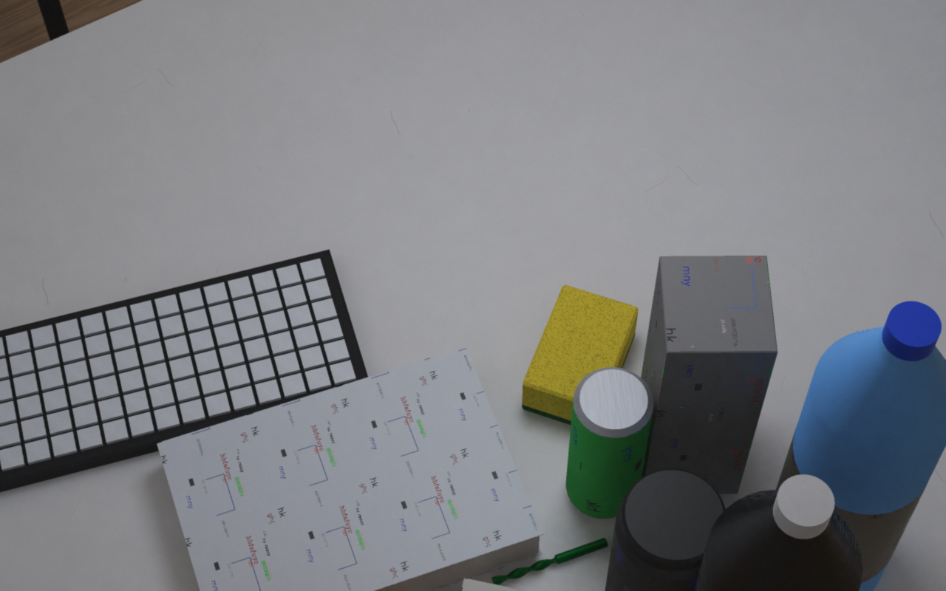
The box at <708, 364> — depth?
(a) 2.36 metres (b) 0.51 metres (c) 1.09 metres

c

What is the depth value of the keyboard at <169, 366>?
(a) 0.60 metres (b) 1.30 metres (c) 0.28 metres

b

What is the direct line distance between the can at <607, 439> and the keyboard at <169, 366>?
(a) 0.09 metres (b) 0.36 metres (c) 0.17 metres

b

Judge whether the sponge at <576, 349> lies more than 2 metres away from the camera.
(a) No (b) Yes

a

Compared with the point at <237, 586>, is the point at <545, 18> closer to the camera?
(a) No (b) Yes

a

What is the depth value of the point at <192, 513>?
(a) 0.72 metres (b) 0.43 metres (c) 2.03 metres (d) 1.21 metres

d

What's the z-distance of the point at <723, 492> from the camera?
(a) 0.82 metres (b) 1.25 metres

b

